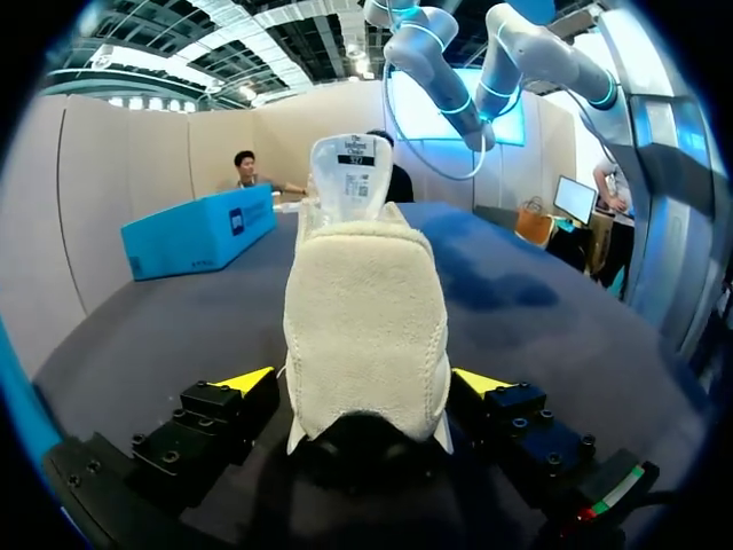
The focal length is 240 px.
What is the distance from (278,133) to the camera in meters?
2.125

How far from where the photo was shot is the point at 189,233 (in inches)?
14.32

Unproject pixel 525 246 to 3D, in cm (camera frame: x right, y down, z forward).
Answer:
(33.5, -7.0, 42.2)

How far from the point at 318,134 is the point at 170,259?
7.245 feet

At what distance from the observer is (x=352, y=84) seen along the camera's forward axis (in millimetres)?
1788

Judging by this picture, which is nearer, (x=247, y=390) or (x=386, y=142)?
(x=247, y=390)

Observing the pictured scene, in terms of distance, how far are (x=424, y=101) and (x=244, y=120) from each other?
74.89 inches

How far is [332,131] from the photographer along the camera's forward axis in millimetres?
2040

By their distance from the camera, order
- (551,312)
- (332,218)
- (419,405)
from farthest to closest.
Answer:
(551,312), (332,218), (419,405)

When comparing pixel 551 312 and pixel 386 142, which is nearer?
pixel 386 142

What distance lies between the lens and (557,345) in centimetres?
16.7

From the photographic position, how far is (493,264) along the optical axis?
1.138ft

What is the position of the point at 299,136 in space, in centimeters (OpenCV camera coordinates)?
(-66.4, -147.4, 211.2)

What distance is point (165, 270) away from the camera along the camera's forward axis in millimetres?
390

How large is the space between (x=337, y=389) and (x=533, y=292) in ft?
0.969

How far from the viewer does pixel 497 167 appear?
5.668ft

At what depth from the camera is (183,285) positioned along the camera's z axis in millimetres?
348

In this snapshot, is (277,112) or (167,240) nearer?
(167,240)

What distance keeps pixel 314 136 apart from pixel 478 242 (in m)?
2.258

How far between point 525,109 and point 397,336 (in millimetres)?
2617

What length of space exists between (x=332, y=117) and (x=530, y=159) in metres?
1.957

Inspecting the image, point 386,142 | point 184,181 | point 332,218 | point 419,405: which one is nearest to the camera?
point 419,405

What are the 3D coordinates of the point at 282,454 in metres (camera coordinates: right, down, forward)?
(-0.049, 0.103, 0.111)
